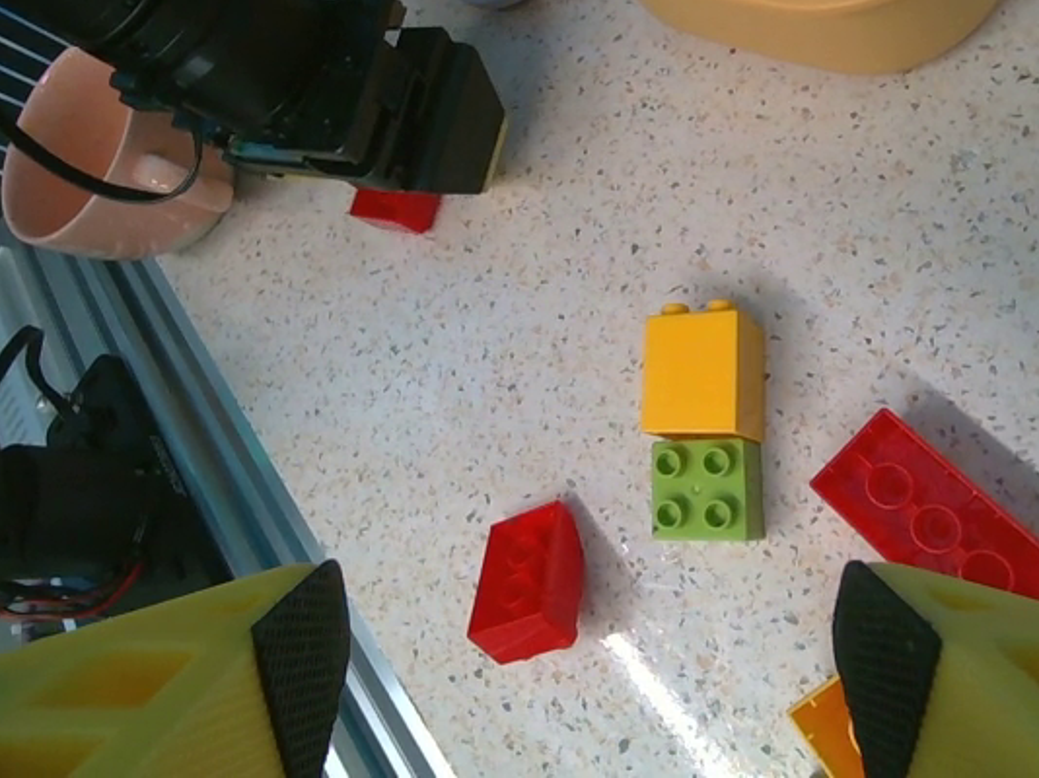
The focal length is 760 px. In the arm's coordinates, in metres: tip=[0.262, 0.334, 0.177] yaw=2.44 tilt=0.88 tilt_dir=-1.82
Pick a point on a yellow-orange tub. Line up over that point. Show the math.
Yellow-orange tub: pixel (810, 10)
Where the gripper would land: (844, 574)
Error right in the image ≈ 0.020 m, ignoring height (the point only appears left of the landing spot because of the viewpoint)
Error up in the image ≈ 0.149 m
Image right, in the arm's axes = (cos(yaw), sin(yaw)) = (cos(2.44), sin(2.44)) = (-0.764, 0.645)
Image up, in the arm's axes = (-sin(yaw), cos(yaw)) = (-0.645, -0.764)
Move = error right × image right + error up × image up = 0.020 × (-0.764, 0.645) + 0.149 × (-0.645, -0.764) = (-0.111, -0.101) m
Goal = tip + move = (0.262, 0.334) + (-0.111, -0.101) = (0.151, 0.233) m
Length of the move = √((-0.111)² + (-0.101)²) = 0.150 m
Lined up already (within 0.02 m)? 0.150 ≥ 0.02, so no
